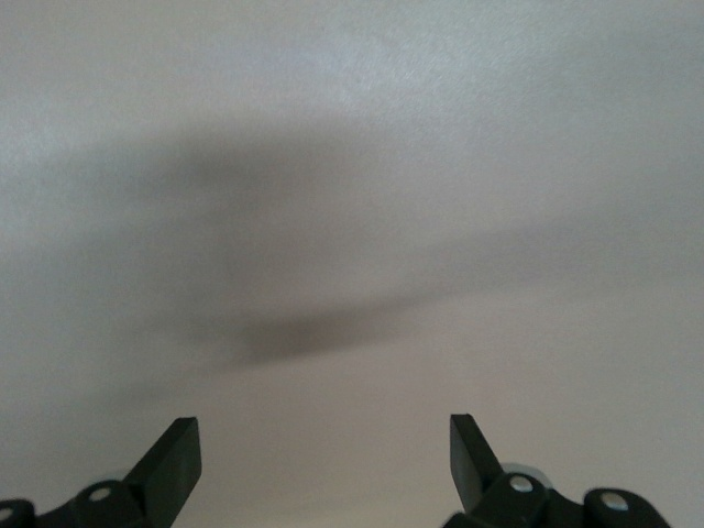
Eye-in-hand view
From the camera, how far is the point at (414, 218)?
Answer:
23.5 cm
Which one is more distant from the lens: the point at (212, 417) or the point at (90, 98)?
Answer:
the point at (212, 417)
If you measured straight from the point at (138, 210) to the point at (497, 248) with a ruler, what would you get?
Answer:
20.0 cm
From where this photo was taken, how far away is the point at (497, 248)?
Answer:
24.3 cm
